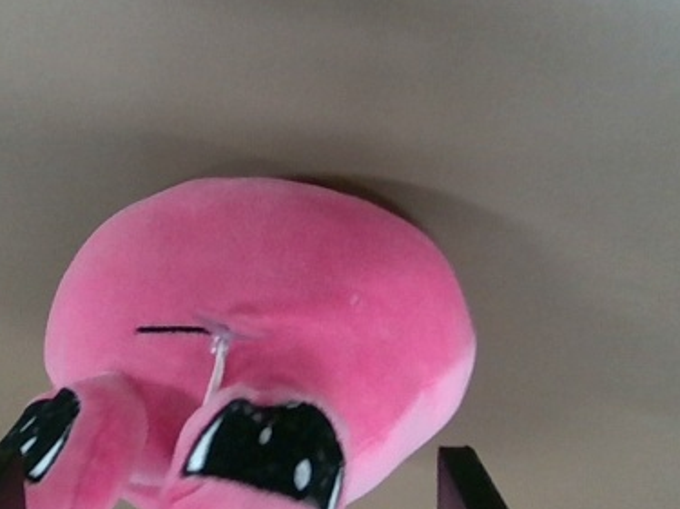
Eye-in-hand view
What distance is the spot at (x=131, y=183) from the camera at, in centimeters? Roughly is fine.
37 centimeters or so.
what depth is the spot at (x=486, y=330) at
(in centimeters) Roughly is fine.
Somewhere near 36 centimeters.
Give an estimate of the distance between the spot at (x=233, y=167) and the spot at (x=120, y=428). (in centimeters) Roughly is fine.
I get 16 centimeters.
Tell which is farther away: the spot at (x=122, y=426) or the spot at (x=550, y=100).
The spot at (x=550, y=100) sits farther back.
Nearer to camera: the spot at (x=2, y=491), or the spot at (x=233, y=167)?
The spot at (x=2, y=491), by the look of it.
